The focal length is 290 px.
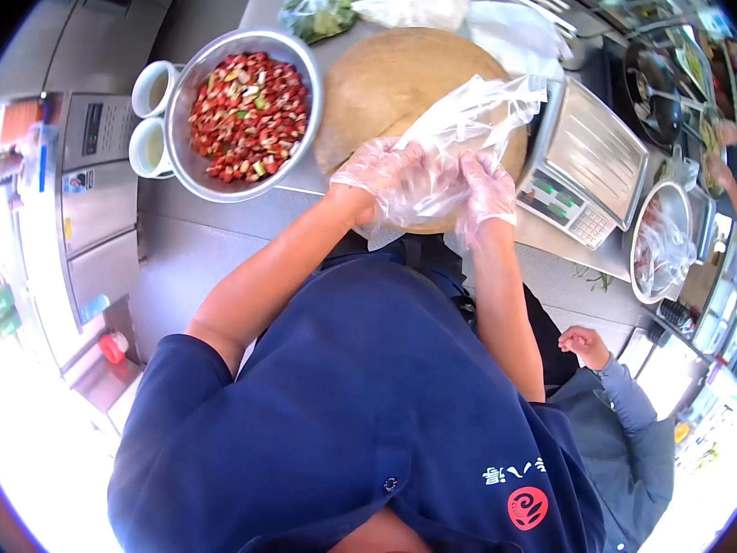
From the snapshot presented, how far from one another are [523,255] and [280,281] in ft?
4.586

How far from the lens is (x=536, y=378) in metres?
0.319

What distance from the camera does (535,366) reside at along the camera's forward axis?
12.70 inches

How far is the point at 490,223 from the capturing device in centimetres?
29.8

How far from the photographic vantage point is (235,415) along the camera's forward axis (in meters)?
0.188

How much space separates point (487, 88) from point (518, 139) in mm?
271

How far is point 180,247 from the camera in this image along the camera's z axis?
1.527 m

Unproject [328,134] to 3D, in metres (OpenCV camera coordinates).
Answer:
(-0.074, -0.258, 0.470)

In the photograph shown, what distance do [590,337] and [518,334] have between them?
34.1cm

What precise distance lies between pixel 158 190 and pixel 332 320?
5.774ft

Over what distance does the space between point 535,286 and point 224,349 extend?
1593 mm

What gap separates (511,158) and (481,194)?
0.234m

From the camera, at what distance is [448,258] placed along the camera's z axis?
0.597 m

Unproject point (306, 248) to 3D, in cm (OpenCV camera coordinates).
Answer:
(-7.1, -3.2, 32.1)

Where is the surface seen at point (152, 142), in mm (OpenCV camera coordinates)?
(-1068, -640, 971)

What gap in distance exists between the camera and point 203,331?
302 mm

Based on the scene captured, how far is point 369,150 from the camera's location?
30.3 cm

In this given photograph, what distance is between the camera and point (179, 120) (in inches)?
19.09
